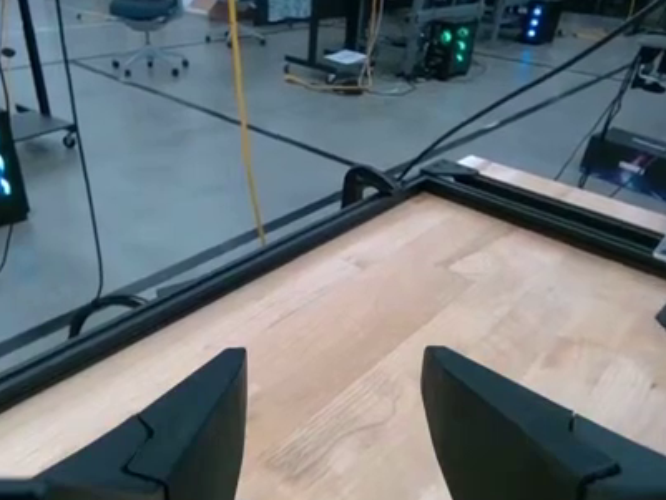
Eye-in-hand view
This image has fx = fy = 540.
distance camera pixel [636, 63]
Answer in feet. No need to be exact. Number only. 4
depth of pixel [347, 259]
Answer in feet. No need to be exact. Number only. 2
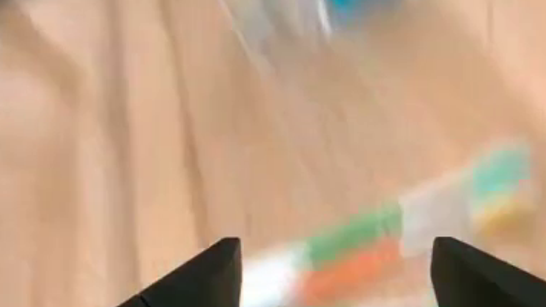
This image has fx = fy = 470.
distance camera pixel [298, 40]
Answer in feet. No need to be exact. Number only. 1
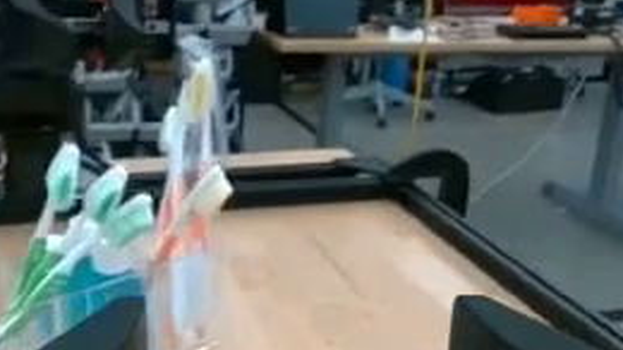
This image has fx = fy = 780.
distance camera pixel [566, 82]
Answer in feet. No need to be exact. Number only. 16
